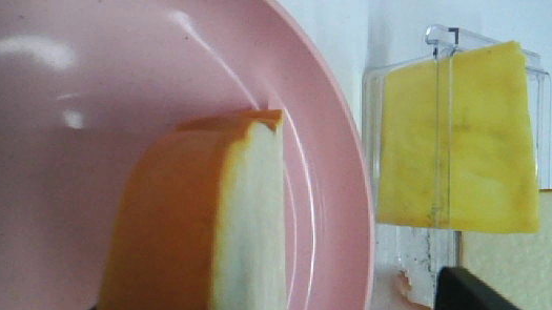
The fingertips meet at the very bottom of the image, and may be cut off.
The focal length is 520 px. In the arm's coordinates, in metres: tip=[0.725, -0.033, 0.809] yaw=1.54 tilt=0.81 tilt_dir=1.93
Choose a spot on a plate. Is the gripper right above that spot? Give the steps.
Plate: pixel (100, 43)
Spot straight below the gripper: (133, 247)
Gap right in the picture ≈ -0.011 m
Gap up in the picture ≈ 0.066 m
Picture right, in the arm's axes = (cos(yaw), sin(yaw)) = (cos(1.54), sin(1.54)) = (0.031, 1.000)
Picture up, in the arm's axes = (-sin(yaw), cos(yaw)) = (-1.000, 0.031)
Move = gap right × picture right + gap up × picture up = -0.011 × (0.031, 1.000) + 0.066 × (-1.000, 0.031) = (-0.066, -0.009) m
New position = tip + move = (0.725, -0.033) + (-0.066, -0.009) = (0.659, -0.042) m
Length of the move = √((-0.066)² + (-0.009)²) = 0.067 m
Lined up (within 0.02 m)? 0.067 ≥ 0.02, so no
